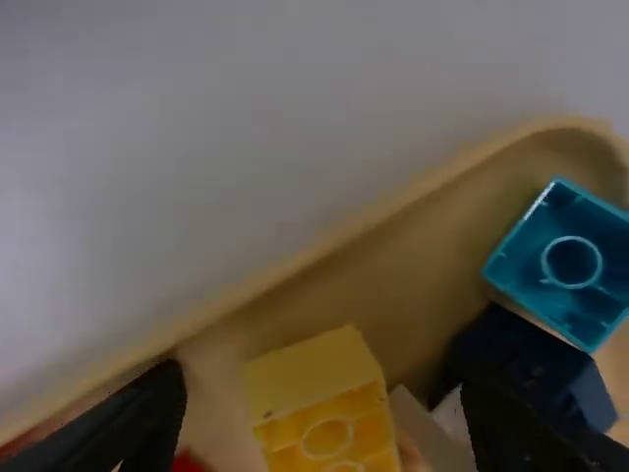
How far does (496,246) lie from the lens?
114mm

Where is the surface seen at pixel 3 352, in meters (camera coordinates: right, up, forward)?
(-0.072, -0.025, 0.086)

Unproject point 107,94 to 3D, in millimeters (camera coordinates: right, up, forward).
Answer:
(-42, 28, 74)

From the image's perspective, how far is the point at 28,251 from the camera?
0.080 meters

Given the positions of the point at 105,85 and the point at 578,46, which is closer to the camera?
the point at 105,85

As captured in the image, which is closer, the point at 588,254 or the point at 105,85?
the point at 105,85

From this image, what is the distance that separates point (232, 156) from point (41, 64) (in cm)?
3.7

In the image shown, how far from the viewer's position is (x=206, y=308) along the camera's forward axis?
9.3 cm

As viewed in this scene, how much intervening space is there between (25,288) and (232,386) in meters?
0.055

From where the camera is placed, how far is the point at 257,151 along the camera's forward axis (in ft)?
0.284

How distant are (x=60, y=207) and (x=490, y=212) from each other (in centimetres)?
10.7

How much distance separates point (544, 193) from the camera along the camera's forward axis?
0.096 m

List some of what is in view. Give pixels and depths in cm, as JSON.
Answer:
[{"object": "yellow block", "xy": [314, 380], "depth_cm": 9.1}]

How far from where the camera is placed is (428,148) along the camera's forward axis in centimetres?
9.8

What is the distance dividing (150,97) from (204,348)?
6.1 cm

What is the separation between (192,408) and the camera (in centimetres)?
10.5

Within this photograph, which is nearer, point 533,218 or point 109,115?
point 109,115

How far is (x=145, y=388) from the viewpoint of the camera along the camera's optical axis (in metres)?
0.075
